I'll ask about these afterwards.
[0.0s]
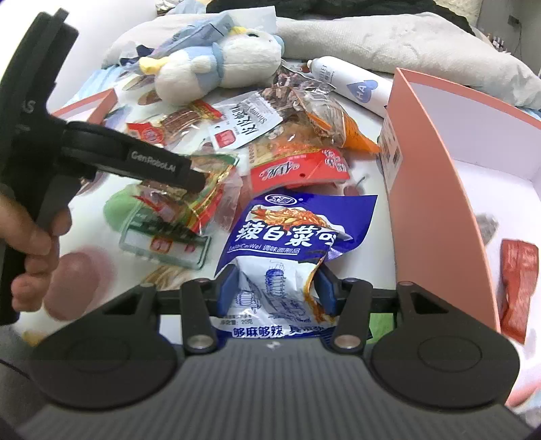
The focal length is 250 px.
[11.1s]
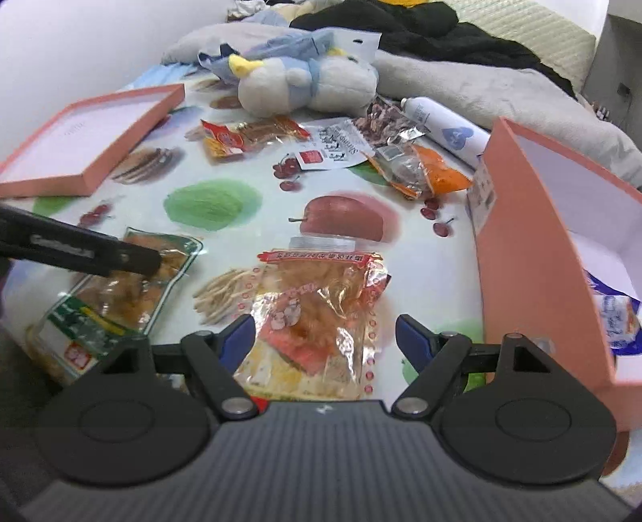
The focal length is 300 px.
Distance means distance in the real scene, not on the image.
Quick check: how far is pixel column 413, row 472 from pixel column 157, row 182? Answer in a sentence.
The distance of pixel column 413, row 472 from pixel column 157, row 182 is about 36.3 centimeters.
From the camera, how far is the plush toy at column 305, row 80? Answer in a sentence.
The camera is separated from the plush toy at column 305, row 80 by 37.8 centimeters.
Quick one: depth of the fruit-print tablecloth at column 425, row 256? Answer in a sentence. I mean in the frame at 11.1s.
The camera is separated from the fruit-print tablecloth at column 425, row 256 by 27.5 centimeters.
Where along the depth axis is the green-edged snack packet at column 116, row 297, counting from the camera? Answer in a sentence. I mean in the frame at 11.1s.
The image puts the green-edged snack packet at column 116, row 297 at a depth of 17.4 centimeters.
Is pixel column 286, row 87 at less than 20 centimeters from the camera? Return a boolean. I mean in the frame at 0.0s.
false
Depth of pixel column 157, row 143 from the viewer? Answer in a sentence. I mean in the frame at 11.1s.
From where the picture was taken, pixel column 157, row 143 is about 37.1 centimeters away.
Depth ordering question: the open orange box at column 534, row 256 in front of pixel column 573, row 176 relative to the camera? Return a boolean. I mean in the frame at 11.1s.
true
